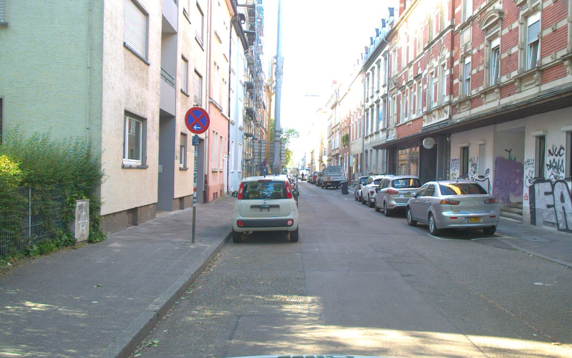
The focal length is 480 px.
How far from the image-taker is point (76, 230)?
8982 millimetres

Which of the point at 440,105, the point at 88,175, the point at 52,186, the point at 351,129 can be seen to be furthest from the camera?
the point at 351,129

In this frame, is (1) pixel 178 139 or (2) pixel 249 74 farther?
(2) pixel 249 74

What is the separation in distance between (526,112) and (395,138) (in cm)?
2030

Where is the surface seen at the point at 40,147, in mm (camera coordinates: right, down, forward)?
(-4668, -503, 8967)

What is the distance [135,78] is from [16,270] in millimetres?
6556

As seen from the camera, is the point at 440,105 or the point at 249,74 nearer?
the point at 440,105

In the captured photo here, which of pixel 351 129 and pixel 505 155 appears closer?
pixel 505 155

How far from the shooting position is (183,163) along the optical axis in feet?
62.1

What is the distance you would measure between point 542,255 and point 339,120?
6543 cm

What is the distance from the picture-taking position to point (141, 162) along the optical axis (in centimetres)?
1337

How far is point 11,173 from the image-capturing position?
7.12 meters

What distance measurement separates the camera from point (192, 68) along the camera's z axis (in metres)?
19.7

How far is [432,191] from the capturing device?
14.5 meters

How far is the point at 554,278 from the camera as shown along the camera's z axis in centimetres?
792

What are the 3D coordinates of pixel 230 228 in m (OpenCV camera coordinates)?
(-1.65, 1.39, 13.24)

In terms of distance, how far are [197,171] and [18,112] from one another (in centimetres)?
1314

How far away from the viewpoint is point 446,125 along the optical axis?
20.7 m

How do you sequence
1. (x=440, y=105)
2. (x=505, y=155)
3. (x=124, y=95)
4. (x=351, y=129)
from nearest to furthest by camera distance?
(x=124, y=95)
(x=505, y=155)
(x=440, y=105)
(x=351, y=129)

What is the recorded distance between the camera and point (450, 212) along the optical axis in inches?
507

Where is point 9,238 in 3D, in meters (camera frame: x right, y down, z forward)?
(-4.03, 0.85, 6.88)

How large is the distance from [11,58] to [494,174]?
16.5 m

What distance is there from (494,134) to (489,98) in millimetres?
1477
